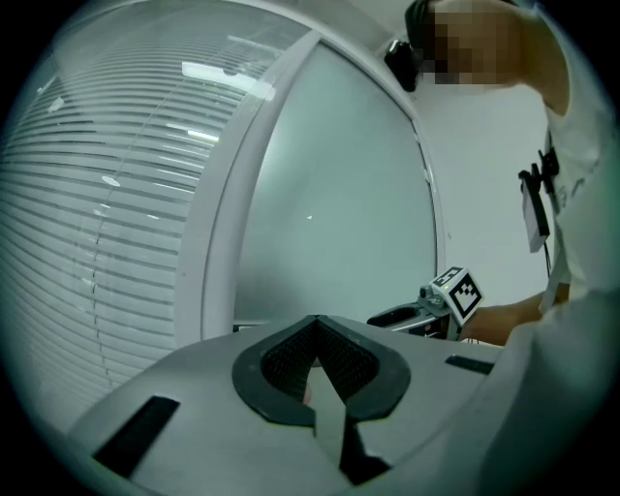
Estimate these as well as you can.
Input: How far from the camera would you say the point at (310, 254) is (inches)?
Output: 10.6 in
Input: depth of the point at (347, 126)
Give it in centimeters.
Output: 35.8 cm
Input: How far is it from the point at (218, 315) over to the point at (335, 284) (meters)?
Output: 0.219 m
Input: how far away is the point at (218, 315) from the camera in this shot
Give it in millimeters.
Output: 146 mm
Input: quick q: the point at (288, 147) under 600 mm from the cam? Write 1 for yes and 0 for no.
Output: 1
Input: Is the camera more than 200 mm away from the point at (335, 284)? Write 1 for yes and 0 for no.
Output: 1
